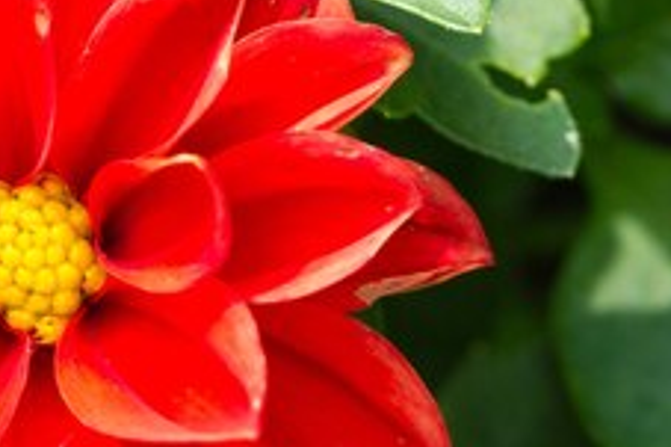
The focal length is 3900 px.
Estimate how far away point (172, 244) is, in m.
0.383
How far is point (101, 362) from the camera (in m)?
0.381
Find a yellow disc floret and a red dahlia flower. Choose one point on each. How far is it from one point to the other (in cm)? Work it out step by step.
Yellow disc floret: pixel (28, 256), depth ≈ 39.4 cm
Red dahlia flower: pixel (28, 294), depth ≈ 39.3 cm
Difference in the image plane ≈ 0.4 cm
Depth difference = 39.4 − 39.3 = 0.1 cm
Straight-line distance = √(difference in the image plane² + depth difference²) = √(0.4² + 0.1²) = 0.4 cm
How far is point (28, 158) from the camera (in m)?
0.403
